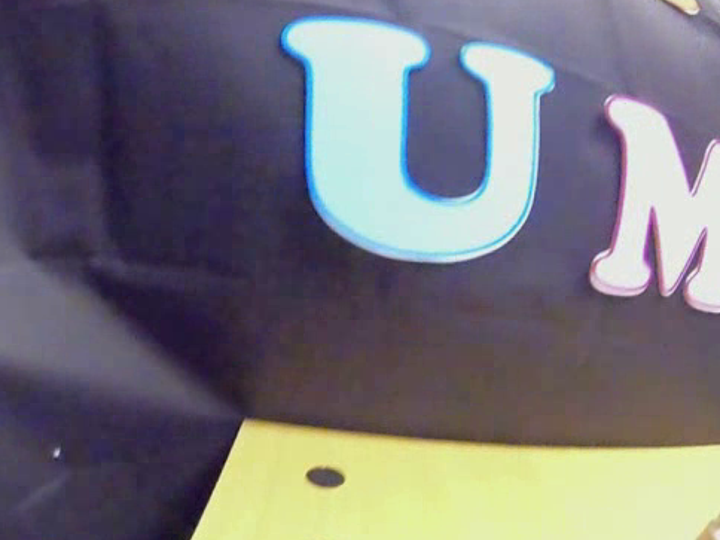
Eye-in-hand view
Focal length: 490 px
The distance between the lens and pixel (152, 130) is 45.3 centimeters.
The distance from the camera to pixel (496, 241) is 53.4 centimeters.
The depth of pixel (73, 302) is 47.6 centimeters.
